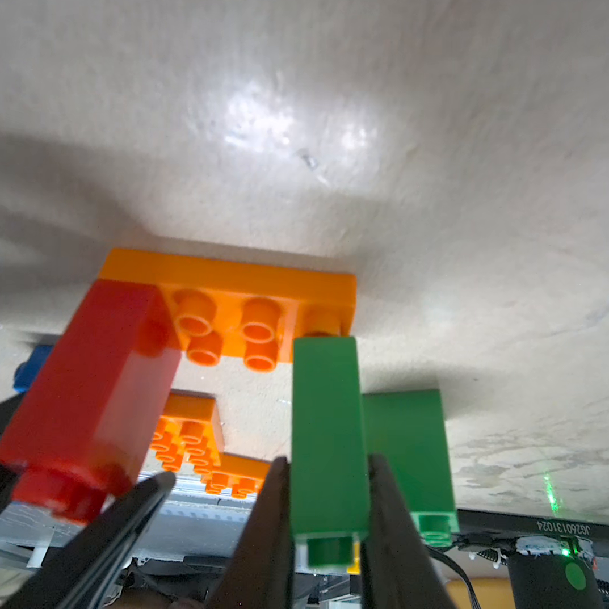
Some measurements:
To put a marker next to the green brick at (x=328, y=430) on the side farthest from the orange brick at (x=236, y=281), should it go on the left or right of the green brick at (x=328, y=430) in the photo? Answer: right
If a robot misplaced the orange brick at (x=236, y=281) onto the green brick at (x=328, y=430)'s location, which direction in the image fixes it, right or left? Answer: left
